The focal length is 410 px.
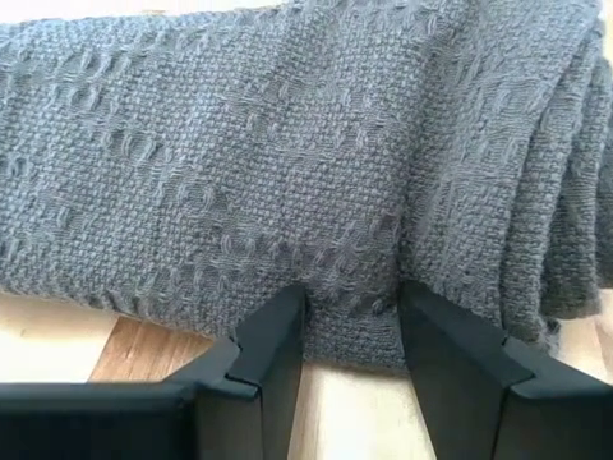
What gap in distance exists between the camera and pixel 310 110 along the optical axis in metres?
0.10

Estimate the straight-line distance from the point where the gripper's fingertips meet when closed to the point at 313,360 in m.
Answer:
0.02

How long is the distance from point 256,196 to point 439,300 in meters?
0.05

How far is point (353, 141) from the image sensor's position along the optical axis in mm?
99

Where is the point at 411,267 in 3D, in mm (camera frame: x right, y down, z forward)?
(26, 9, 101)

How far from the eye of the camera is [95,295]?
0.364 ft

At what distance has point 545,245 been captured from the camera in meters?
0.09

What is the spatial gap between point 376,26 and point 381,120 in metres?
0.02

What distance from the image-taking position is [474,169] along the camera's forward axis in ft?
0.30

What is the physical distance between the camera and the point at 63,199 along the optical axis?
4.39 inches

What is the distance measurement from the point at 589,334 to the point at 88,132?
5.73 inches

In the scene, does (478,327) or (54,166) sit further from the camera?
(54,166)

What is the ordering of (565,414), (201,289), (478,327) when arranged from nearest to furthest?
1. (565,414)
2. (478,327)
3. (201,289)

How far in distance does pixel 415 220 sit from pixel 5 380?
119 mm

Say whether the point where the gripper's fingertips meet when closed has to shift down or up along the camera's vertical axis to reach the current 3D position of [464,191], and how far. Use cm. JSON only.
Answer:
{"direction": "up", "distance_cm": 2.9}

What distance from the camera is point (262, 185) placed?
103mm

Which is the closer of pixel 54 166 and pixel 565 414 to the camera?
pixel 565 414

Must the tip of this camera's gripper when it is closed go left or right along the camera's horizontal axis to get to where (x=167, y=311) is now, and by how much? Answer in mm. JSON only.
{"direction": "left", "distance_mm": 50}

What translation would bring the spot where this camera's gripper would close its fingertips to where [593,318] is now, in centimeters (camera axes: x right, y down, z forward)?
(6.7, 0.5, 0.3)

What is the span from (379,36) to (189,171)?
0.188ft

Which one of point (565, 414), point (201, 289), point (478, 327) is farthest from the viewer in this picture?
point (201, 289)

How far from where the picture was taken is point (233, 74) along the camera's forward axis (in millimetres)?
106

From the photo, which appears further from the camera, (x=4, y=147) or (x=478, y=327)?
(x=4, y=147)

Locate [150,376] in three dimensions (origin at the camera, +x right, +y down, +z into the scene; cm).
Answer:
(-4.2, 4.0, 11.3)

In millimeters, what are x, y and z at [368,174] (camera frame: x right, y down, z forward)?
(15, -13, 98)

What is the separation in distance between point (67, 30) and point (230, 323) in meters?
0.09

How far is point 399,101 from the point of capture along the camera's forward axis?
98 millimetres
